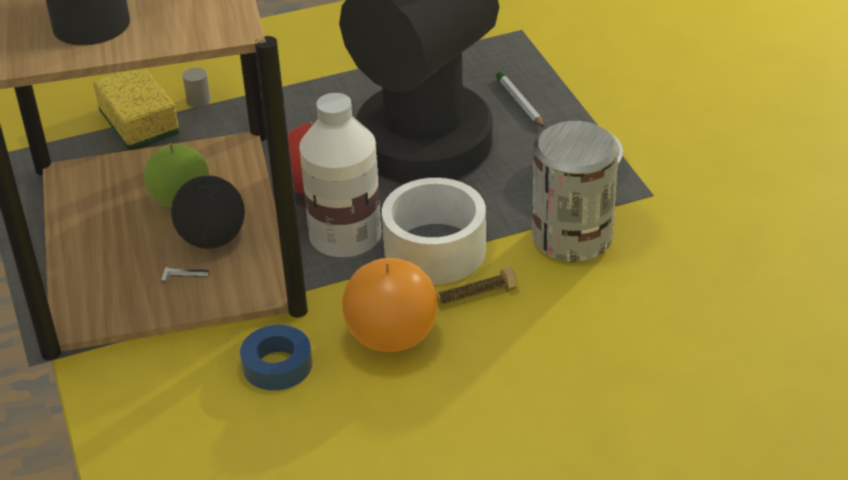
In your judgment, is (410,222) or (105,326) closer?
(105,326)

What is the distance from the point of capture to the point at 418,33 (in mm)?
1335

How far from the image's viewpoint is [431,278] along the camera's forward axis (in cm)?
134.0

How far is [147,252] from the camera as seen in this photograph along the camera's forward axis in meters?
1.38

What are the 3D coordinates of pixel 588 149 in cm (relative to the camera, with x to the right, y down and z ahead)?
(14.3, -7.9, 130.7)

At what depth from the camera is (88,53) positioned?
3.733ft

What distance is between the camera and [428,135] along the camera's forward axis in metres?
1.45

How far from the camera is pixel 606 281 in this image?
4.404 feet

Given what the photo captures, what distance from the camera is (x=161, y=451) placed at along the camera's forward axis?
120.7 cm

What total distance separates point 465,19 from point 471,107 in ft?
0.43

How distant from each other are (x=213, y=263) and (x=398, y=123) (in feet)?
0.75

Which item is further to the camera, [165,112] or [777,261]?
[165,112]

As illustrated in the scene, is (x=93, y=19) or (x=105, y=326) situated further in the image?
(x=105, y=326)

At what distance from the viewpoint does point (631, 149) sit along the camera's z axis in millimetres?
1487

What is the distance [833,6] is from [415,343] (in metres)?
0.71

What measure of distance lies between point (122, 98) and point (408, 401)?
0.49 metres

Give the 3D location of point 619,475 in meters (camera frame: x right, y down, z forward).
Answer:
(0.152, 0.183, 1.172)
